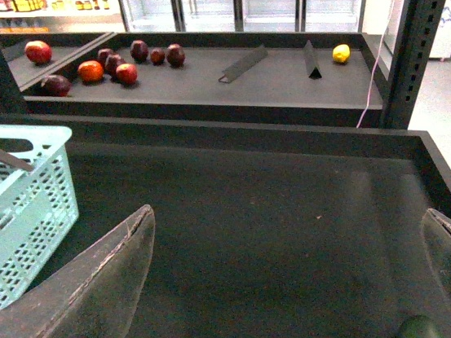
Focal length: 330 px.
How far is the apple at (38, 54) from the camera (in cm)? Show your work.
Physical size ≈ 9.8 cm
Edges: (38, 41), (38, 63)
Size in pixels = 63 - 41 = 22 px
Distance from the camera = focal length × physical size / size in pixels = 330 × 9.8 / 22 = 147.0 cm
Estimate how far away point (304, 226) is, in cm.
61.8
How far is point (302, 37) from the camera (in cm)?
148.7
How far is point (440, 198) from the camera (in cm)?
62.7
